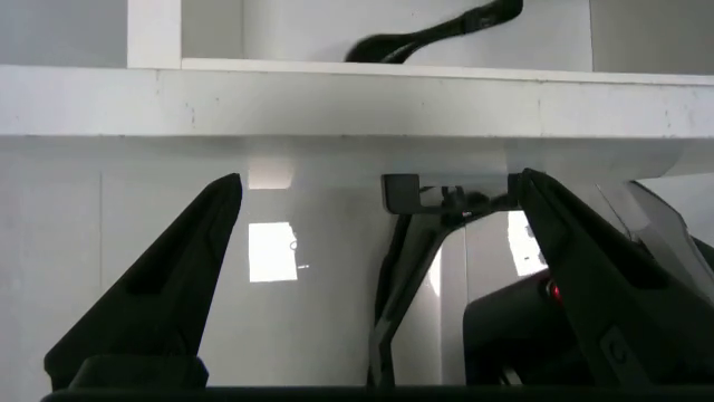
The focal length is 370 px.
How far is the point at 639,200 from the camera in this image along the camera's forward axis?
48.4cm

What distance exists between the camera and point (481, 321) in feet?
1.431

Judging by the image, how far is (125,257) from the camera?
0.617 m

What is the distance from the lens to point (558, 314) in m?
0.446

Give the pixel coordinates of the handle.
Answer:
[446, 195]

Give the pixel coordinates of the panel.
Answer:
[335, 106]

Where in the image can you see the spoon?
(435, 34)

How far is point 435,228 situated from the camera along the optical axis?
0.446 metres

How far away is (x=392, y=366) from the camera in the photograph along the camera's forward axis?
0.433m

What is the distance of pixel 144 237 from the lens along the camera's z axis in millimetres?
618

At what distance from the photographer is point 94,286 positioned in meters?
0.615
